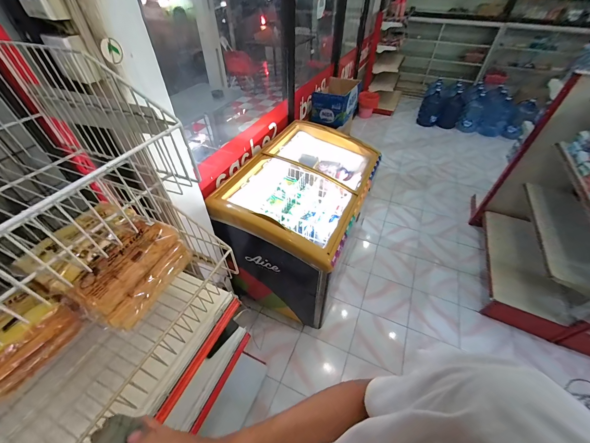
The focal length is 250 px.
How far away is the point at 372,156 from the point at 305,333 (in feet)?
3.743

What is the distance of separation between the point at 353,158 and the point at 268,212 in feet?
2.171

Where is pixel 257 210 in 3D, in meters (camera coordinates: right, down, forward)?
(-0.217, -0.065, 1.436)

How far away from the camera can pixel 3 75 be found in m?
0.472

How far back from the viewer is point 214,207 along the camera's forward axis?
1.094 metres

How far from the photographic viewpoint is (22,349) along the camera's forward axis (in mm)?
472

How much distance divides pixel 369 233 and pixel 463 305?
2.504 ft

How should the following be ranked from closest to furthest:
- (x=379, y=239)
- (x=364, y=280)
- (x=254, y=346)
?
1. (x=254, y=346)
2. (x=364, y=280)
3. (x=379, y=239)

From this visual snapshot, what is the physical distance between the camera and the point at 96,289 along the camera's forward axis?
0.494m

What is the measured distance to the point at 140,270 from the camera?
0.550 m

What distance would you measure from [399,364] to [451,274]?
79.6 cm

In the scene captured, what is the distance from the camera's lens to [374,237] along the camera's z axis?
6.474 feet

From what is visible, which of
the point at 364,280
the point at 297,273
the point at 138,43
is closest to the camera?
the point at 138,43

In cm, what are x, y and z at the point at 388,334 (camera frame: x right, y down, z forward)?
(55.1, 66.5, 146.0)

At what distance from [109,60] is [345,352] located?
1.603 meters

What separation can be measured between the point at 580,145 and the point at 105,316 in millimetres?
2349

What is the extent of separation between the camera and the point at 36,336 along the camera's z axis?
0.483 meters

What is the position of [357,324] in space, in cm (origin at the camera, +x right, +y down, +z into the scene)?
(37.8, 62.3, 150.1)

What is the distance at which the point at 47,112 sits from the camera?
0.537 m

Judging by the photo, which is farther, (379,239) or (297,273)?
(379,239)

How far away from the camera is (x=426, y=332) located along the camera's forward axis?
1503 mm

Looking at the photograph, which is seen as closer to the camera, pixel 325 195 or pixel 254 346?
pixel 254 346

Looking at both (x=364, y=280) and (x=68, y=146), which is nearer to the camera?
(x=68, y=146)
